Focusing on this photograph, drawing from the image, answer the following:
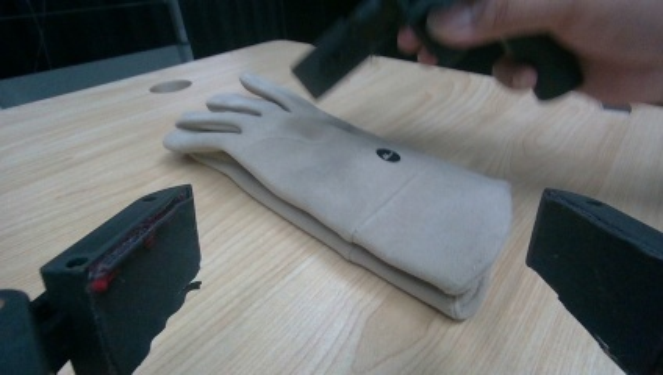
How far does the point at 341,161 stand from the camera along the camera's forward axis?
0.658 feet

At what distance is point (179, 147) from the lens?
24.4cm

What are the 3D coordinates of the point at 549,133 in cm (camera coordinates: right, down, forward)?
(18.1, -4.5, 28.1)

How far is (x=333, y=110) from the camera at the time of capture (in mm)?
337

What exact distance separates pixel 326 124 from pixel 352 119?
95 mm

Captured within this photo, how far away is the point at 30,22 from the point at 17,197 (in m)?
1.298

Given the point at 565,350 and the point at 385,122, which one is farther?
the point at 385,122

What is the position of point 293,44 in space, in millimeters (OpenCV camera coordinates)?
(-66, -245, 578)

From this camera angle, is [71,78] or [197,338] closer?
[197,338]

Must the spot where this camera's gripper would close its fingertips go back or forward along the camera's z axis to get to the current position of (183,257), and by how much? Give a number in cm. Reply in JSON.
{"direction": "back", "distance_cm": 3.2}

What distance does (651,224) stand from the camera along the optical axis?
188 millimetres

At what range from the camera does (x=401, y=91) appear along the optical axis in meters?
0.374

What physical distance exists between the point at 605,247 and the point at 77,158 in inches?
13.28

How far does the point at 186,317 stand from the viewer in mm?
150

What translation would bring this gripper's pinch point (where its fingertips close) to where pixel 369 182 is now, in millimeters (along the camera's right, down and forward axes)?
(11, -11, 74)

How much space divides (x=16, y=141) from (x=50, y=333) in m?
0.358

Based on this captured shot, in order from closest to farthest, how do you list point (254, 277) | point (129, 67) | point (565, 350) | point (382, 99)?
point (565, 350) → point (254, 277) → point (382, 99) → point (129, 67)

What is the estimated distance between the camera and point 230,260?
17.9cm

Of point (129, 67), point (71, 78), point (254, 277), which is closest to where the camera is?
point (254, 277)

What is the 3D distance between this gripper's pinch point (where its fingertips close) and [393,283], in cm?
6.4

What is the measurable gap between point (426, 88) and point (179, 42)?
138.5 centimetres

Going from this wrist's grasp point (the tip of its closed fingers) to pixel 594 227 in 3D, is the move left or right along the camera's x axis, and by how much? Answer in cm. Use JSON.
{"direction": "right", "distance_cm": 4.6}

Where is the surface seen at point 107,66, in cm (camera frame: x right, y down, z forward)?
(-84.7, -45.8, 126.9)

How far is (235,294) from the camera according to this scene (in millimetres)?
160

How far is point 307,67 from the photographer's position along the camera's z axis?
0.184 meters

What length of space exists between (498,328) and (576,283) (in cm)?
7.6

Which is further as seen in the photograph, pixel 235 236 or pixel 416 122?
pixel 416 122
